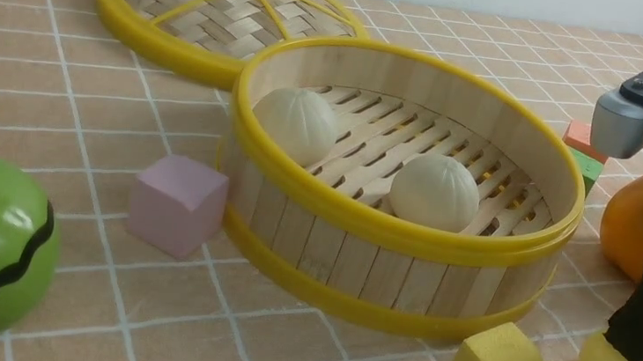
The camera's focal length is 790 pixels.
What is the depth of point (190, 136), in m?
0.515
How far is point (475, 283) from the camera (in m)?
0.413
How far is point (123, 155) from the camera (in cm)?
47.5
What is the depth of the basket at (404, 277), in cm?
43.3
